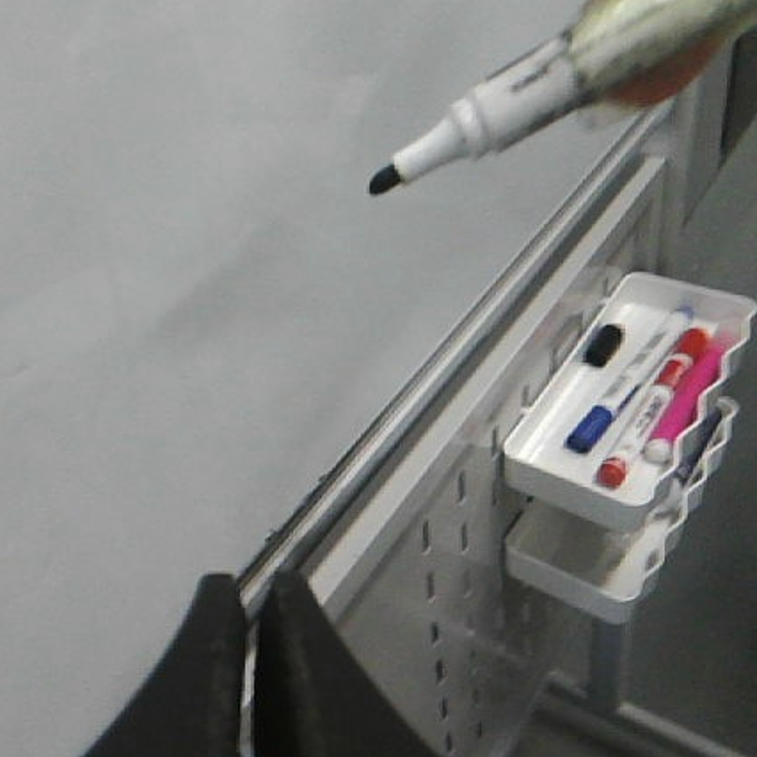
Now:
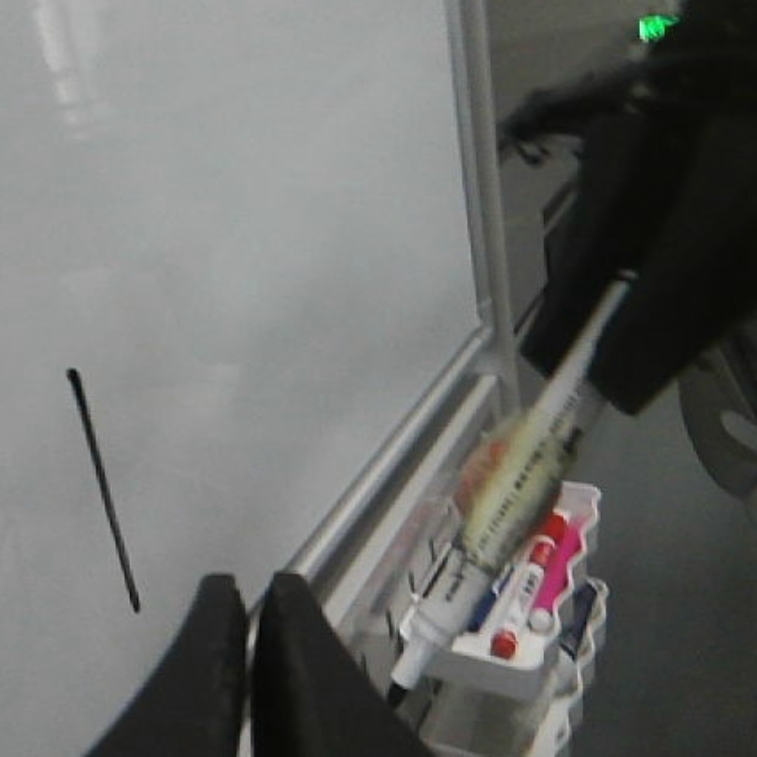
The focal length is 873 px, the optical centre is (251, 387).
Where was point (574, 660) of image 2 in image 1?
[684, 486]
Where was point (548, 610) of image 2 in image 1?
[668, 442]
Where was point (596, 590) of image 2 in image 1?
[722, 414]
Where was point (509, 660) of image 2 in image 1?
[613, 490]
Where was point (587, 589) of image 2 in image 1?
[714, 414]
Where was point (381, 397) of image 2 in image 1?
[527, 196]
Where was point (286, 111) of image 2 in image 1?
out of view
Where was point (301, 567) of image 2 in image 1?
[406, 395]
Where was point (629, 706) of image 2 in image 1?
[718, 494]
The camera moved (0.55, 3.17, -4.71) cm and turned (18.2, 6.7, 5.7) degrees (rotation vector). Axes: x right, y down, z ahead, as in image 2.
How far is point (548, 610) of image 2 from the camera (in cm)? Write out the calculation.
In image 1: (668, 442)
Lens distortion: small
With the camera's turn undone = (668, 442) rotated by (-18.2, -6.7, -5.7) degrees = (588, 687)
Parallax in y = 687 - 610 = 77 px
Pixels from centre = 687 - 387 = 300 px
Depth = (focal length · move down - pixels from centre · move ahead) / parallax = (873 · 3.17 - 300 · (-4.71)) / 77 = (2767.41 - (-1413)) / 77 = 4180.41 / 77 = 54.3 cm
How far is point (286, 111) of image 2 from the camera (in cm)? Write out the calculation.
In image 1: out of view, so can't triangulate
Depth ≈ 39.1 cm
